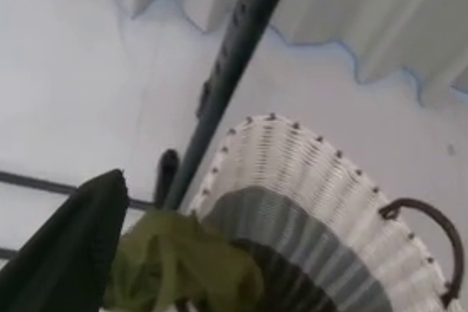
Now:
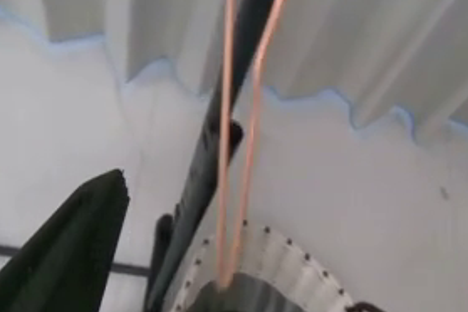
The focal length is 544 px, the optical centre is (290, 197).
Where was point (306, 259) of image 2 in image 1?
[337, 156]
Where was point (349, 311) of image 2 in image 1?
[384, 212]
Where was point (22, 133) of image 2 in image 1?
[19, 62]
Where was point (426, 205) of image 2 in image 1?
[434, 162]
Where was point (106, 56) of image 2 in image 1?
out of view
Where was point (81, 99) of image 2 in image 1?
[82, 34]
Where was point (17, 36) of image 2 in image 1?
out of view
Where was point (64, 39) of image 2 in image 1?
out of view
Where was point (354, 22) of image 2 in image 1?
out of view
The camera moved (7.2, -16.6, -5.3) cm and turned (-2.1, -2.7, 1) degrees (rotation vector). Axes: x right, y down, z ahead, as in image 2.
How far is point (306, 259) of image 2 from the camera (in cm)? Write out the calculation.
Same point in image 1: (337, 156)
Lens distortion: small
Without the rotation = (337, 156) rotated by (2.1, 2.7, -1) degrees = (362, 135)
Disparity in y = 135 − 259 = -124 px
Pixels from centre = 135 − 197 = -62 px
Depth = (focal length × move down − pixels from centre × move ahead) ÷ disparity = (544 × (-16.6) − (-62) × (-5.3)) ÷ (-124) = (-9030.4 − 328.6) ÷ (-124) = -9359 ÷ (-124) = 75.5 cm
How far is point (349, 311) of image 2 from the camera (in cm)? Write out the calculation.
Same point in image 1: (384, 212)
Lens distortion: small
Without the rotation = (384, 212) rotated by (2.1, 2.7, -1) degrees = (411, 190)
Disparity in y = 190 − 311 = -121 px
Pixels from centre = 190 − 197 = -7 px
Depth = (focal length × move down − pixels from centre × move ahead) ÷ disparity = (544 × (-16.6) − (-7) × (-5.3)) ÷ (-121) = (-9030.4 − 37.1) ÷ (-121) = -9067.5 ÷ (-121) = 74.9 cm
